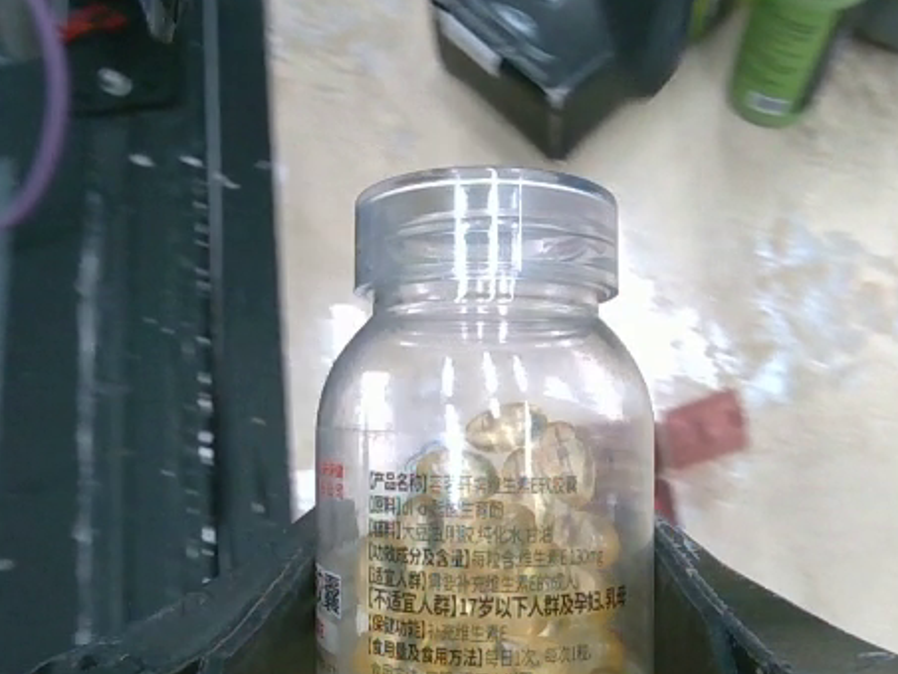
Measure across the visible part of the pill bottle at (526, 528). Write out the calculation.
Physical span ≈ 4.7 cm
Opposite edges: (320, 527), (653, 529)
Span in the image = √((653 - 320)² + (529 - 527)²) = 333 px
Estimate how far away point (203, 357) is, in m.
0.40
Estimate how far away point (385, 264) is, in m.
0.11
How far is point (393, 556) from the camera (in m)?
0.10
